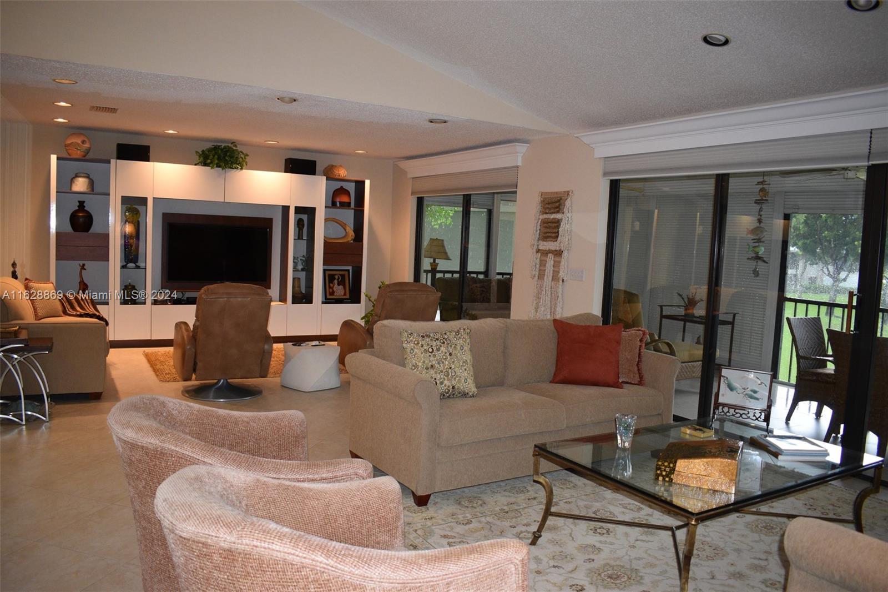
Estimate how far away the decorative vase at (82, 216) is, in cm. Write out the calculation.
Edge pixels: (81, 200), (81, 232)
Actual span ~ 36.5 cm
Span in pixels = 232 - 200 = 32 px
Focal length ~ 660 px
Distance = focal length * actual span / span in pixels = 660 * 36.5 / 32 = 752.8 cm
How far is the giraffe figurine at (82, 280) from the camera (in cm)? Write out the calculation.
Edge pixels: (84, 263), (82, 294)
Actual span ~ 35.2 cm
Span in pixels = sqrt((84 - 82)**2 + (294 - 263)**2) = 31 px
Distance = focal length * actual span / span in pixels = 660 * 35.2 / 31 = 749.4 cm
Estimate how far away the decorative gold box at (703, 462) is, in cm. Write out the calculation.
Edge pixels: (658, 455), (738, 468)
Actual span ~ 34.1 cm
Span in pixels = sqrt((738 - 658)**2 + (468 - 455)**2) = 81 px
Distance = focal length * actual span / span in pixels = 660 * 34.1 / 81 = 277.9 cm
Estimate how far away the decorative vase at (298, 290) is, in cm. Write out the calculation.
Edge pixels: (298, 277), (299, 303)
Actual span ~ 34.9 cm
Span in pixels = sqrt((299 - 298)**2 + (303 - 277)**2) = 26 px
Distance = focal length * actual span / span in pixels = 660 * 34.9 / 26 = 885.9 cm
